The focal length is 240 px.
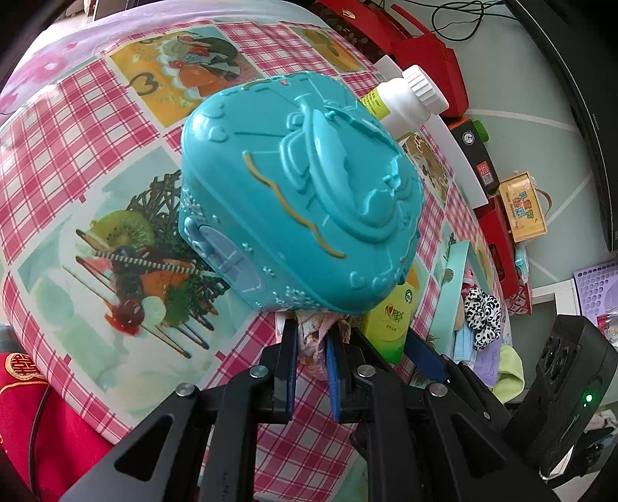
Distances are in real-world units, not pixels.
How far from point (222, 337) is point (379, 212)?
0.098 m

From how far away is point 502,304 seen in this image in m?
0.460

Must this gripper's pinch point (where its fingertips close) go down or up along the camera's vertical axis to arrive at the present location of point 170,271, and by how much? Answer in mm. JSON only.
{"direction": "up", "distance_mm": 32}

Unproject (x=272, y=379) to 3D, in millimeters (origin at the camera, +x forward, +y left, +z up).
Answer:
(76, 13, -40)

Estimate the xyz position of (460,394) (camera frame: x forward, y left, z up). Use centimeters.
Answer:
(12.4, -10.8, -9.1)

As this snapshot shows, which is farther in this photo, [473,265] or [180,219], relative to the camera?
[473,265]

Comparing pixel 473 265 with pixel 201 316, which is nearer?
pixel 201 316

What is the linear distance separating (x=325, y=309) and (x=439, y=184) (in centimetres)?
36.3

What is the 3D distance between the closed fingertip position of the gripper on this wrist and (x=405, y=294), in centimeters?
8.3

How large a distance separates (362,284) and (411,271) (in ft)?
0.598

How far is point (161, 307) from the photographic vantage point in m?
0.100

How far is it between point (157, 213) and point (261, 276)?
81 millimetres

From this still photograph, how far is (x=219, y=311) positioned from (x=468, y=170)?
1.820 feet

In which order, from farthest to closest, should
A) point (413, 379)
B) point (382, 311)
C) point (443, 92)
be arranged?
point (443, 92) > point (413, 379) > point (382, 311)

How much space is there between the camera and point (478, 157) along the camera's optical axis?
0.388 metres

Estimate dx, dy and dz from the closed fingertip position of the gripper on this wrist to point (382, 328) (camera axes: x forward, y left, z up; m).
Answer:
(0.018, -0.050, -0.007)

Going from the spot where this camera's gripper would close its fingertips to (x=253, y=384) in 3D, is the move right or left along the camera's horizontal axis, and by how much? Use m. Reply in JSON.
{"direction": "left", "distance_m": 0.018}

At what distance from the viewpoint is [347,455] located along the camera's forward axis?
134mm

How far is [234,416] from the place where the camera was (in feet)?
0.180

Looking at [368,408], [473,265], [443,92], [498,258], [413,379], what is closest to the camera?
[368,408]

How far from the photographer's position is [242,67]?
153 mm

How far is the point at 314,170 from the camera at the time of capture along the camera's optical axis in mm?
55

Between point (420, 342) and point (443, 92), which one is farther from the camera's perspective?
point (443, 92)

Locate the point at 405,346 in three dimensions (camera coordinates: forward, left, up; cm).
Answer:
(17.4, -7.9, -6.6)

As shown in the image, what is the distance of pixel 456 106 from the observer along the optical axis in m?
0.341

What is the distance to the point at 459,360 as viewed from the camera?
0.735ft

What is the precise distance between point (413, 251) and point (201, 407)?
9.3 centimetres
